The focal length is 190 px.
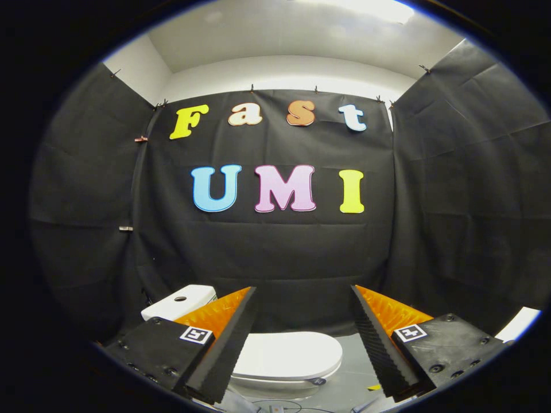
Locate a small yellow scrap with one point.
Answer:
[373,387]

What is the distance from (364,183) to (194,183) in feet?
3.570

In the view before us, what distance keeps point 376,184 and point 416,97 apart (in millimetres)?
789

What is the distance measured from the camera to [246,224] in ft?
3.577

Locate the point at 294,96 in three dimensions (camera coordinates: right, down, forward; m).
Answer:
(0.121, -1.090, 1.354)

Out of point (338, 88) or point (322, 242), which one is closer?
point (322, 242)

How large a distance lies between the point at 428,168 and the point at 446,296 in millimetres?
783

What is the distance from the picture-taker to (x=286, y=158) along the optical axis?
1.187 m

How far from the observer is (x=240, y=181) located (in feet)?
3.752

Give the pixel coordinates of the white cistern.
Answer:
(179, 302)

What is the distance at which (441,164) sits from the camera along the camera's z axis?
65.9cm

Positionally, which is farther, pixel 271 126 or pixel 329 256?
pixel 271 126

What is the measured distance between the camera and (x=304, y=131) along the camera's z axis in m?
1.248

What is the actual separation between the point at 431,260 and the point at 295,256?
768 mm

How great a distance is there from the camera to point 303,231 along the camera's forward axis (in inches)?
42.29

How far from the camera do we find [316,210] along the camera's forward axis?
109.9 centimetres

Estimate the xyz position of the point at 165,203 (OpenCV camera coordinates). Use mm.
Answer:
(-725, -31, 1088)

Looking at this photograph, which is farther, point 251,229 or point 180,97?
point 180,97

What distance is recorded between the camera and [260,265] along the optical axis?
3.518ft
